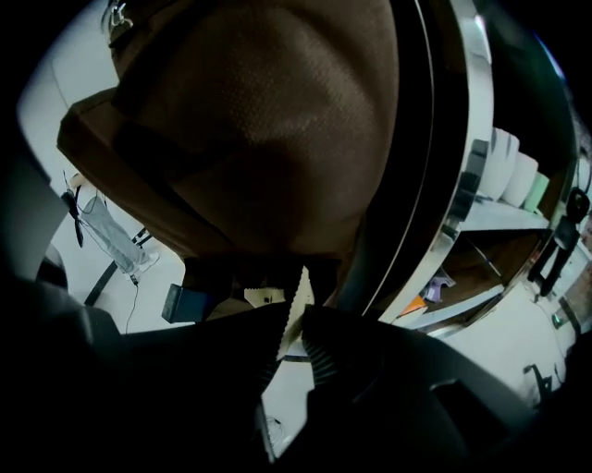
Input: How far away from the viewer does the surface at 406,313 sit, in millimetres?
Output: 212 mm
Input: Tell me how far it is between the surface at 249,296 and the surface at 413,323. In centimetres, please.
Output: 38 cm
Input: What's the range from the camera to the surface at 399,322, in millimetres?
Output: 224 mm
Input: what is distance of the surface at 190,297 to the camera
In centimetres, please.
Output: 12 cm
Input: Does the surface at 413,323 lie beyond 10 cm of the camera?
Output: yes
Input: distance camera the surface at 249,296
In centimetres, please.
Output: 13 cm
